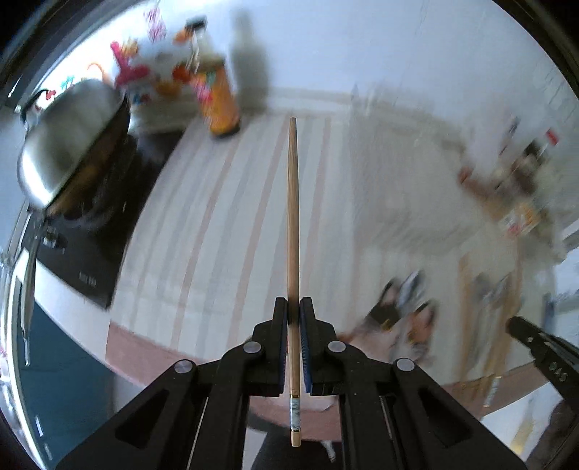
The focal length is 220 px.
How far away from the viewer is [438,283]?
28.8 cm

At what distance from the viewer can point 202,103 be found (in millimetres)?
294

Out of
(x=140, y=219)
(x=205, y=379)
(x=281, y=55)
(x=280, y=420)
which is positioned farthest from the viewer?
(x=140, y=219)

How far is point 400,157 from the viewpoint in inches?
14.38

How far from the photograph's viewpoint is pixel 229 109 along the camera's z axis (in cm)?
31.8

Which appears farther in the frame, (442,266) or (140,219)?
(140,219)

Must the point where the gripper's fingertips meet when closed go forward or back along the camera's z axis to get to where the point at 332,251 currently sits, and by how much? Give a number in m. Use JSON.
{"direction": "forward", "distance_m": 0.185}

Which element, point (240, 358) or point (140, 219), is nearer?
point (240, 358)

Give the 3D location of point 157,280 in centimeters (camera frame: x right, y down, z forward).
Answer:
(-22.4, 5.9, 31.2)

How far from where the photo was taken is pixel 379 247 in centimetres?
31.3

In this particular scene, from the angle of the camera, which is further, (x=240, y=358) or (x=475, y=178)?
(x=475, y=178)

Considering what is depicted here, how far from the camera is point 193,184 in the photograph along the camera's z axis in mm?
371

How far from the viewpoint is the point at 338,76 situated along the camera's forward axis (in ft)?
1.04

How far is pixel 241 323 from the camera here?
0.943 feet

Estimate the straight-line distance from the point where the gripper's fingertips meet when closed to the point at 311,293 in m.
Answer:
0.17

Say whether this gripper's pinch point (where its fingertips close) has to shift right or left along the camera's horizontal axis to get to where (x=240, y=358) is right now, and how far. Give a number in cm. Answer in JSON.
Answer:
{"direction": "left", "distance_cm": 1.8}

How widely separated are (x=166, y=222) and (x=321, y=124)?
0.35m

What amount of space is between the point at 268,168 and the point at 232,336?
0.912 ft

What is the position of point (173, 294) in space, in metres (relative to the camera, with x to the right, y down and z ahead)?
(-0.188, 0.078, 0.304)

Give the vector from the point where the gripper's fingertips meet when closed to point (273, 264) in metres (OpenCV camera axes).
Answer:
(-0.028, -0.006, 0.183)

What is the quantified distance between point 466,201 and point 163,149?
65.7 centimetres

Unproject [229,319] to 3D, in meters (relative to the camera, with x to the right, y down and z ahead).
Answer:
(-0.090, 0.106, 0.290)

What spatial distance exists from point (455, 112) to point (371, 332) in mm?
459

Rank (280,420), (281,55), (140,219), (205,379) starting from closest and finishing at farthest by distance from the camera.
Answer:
(205,379)
(280,420)
(281,55)
(140,219)

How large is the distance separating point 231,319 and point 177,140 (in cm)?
41.1

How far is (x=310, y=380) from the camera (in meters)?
0.07

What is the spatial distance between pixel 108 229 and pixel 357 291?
1.526ft
